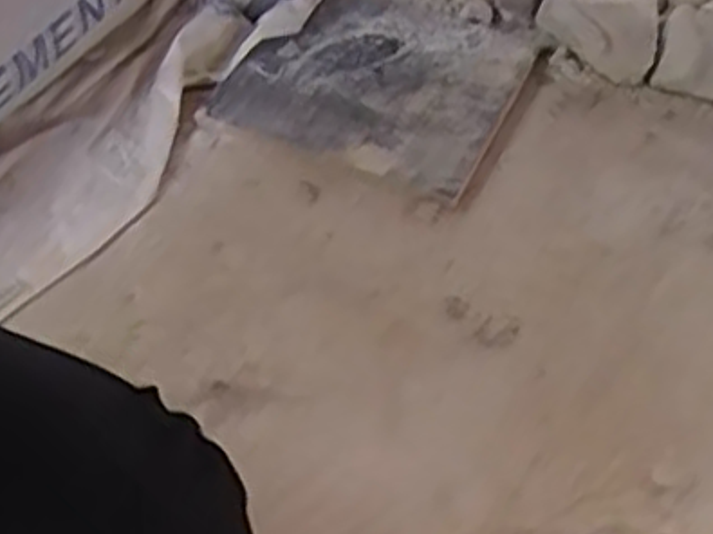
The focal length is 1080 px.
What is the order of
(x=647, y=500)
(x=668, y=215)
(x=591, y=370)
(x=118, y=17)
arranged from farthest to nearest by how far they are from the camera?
(x=118, y=17), (x=668, y=215), (x=591, y=370), (x=647, y=500)

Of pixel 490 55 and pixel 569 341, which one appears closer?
pixel 569 341

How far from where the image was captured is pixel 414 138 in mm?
946

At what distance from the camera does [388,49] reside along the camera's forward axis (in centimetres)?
101.1

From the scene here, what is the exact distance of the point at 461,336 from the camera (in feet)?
2.73

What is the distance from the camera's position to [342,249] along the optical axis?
88.4cm

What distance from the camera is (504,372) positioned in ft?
2.67

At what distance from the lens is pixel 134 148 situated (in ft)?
3.04

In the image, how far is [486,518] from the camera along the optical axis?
729 millimetres

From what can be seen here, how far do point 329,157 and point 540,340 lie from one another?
0.24 m

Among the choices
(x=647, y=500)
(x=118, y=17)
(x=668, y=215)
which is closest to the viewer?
(x=647, y=500)

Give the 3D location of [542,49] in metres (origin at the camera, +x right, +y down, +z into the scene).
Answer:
(0.181, -0.211, 1.044)

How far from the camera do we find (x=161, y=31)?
3.412 ft

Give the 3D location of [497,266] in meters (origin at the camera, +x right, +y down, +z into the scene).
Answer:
(0.114, -0.001, 0.876)

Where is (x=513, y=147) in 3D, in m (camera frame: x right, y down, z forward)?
(0.145, -0.111, 0.999)

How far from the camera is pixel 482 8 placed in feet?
3.48

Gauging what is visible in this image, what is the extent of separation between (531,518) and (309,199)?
1.079 feet

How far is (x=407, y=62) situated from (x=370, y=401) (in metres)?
0.37

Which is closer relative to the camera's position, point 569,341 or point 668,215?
point 569,341

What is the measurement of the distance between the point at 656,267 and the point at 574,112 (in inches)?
7.82

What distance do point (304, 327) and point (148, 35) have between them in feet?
1.26

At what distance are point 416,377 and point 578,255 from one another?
206 millimetres

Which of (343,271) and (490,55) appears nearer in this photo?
(343,271)
